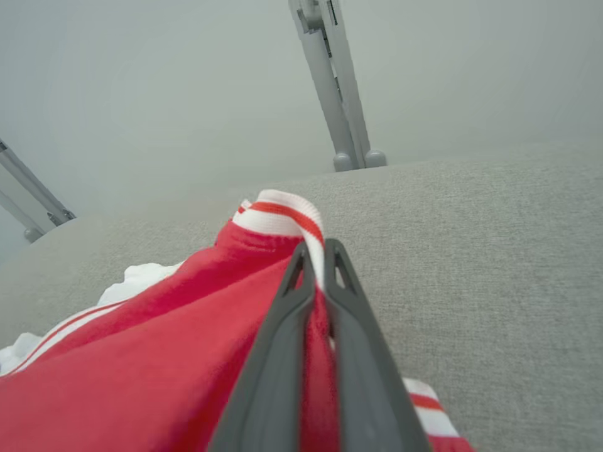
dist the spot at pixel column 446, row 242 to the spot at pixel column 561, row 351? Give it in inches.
3 in

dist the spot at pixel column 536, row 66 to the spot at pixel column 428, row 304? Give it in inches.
19 in

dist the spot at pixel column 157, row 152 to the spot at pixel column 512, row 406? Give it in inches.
33 in

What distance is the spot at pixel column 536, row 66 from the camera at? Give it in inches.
17 in

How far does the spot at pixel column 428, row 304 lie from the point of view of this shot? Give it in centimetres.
17 cm

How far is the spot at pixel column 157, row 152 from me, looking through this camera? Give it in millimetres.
790 mm

